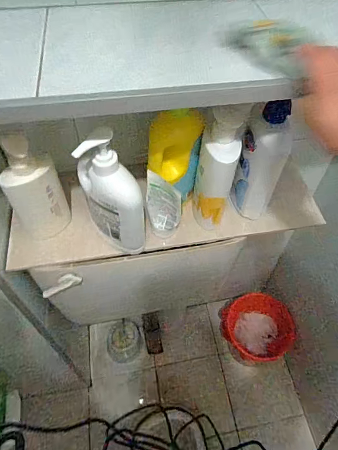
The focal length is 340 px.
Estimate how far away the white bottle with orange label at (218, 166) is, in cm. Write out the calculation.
Endpoints: (235, 105), (205, 228)
Actual span: about 21.2 cm
Span in the image = sqrt((235 - 205)^2 + (228 - 105)^2) = 127 px
Depth = focal length * actual span / span in the image = 340 * 21.2 / 127 = 56.8 cm
